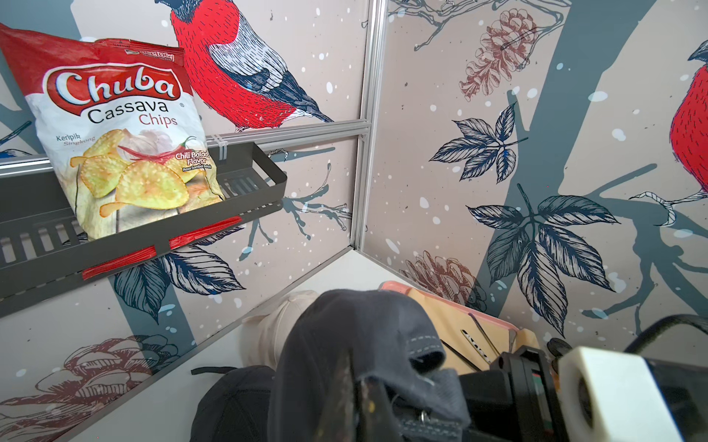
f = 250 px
Which object has the greater depth, pixel (363, 164) or pixel (321, 44)?
pixel (363, 164)
How far apart are pixel (162, 249) and pixel (517, 279) in real space, point to point?
76.3 cm
Measure pixel (321, 44) to pixel (493, 325), straight line.
80.0 cm
